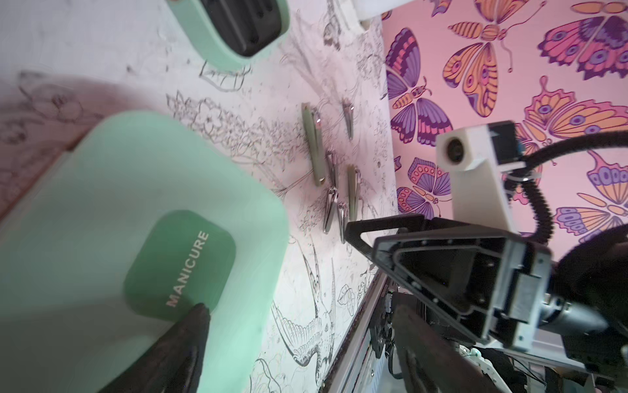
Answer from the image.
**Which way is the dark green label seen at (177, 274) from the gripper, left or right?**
Left.

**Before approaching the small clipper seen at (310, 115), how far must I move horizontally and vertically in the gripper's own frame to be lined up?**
Right 0.8 cm, up 5.1 cm.

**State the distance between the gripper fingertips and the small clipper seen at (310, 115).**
~19.3 cm.

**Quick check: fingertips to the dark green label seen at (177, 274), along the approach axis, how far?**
~0.7 cm.

